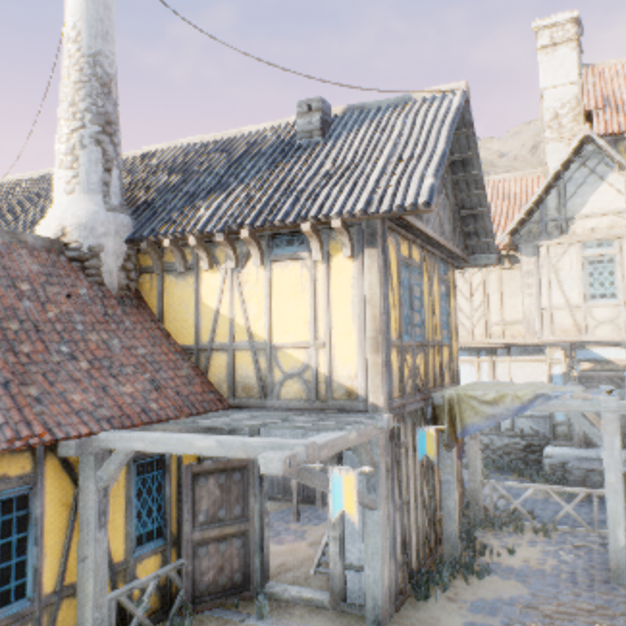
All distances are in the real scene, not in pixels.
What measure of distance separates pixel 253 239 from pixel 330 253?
1.26 m

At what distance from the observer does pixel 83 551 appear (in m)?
7.54

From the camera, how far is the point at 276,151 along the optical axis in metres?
12.2

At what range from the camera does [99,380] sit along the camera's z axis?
838 cm

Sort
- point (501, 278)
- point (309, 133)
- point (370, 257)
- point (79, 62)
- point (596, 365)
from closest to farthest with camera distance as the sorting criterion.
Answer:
point (370, 257)
point (79, 62)
point (309, 133)
point (596, 365)
point (501, 278)

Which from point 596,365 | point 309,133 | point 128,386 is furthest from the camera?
point 596,365

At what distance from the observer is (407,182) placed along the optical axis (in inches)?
360

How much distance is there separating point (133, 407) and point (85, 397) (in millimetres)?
747

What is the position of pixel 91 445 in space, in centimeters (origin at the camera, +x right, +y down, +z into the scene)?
(-274, 162, 752)

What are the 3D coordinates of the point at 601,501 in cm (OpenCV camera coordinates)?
(717, 468, 1586)

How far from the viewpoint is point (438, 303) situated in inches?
508

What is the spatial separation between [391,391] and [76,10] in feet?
28.7

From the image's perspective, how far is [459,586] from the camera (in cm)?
1035

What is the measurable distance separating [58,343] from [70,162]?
377 cm

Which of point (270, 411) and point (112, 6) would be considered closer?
point (270, 411)

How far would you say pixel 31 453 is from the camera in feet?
23.2

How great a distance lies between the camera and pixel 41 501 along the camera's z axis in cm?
713

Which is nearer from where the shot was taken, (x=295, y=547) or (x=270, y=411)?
(x=270, y=411)

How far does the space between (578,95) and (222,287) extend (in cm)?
1553

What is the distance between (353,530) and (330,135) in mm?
7155

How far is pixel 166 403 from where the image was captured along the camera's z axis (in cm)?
903

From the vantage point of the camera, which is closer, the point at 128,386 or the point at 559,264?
the point at 128,386

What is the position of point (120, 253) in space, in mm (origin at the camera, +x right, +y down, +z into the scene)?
(-3385, -1063, 10607)
